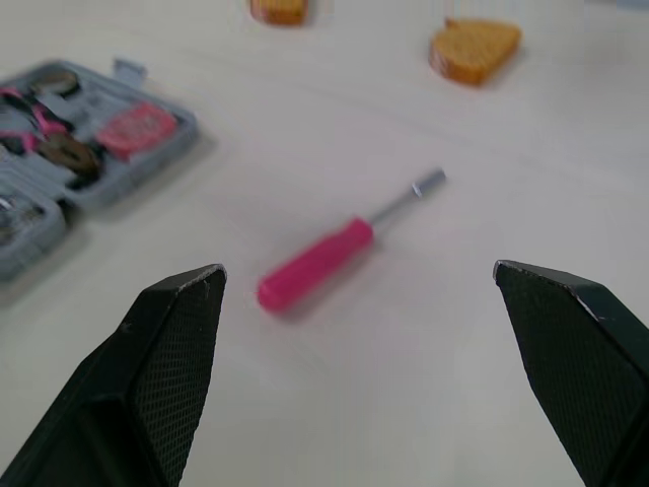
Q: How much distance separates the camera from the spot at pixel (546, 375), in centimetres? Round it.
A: Looks like 8 cm.
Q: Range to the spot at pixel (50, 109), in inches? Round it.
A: 14 in.
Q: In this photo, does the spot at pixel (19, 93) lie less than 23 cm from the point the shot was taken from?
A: no
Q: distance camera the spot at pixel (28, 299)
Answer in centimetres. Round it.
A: 23 cm from the camera.
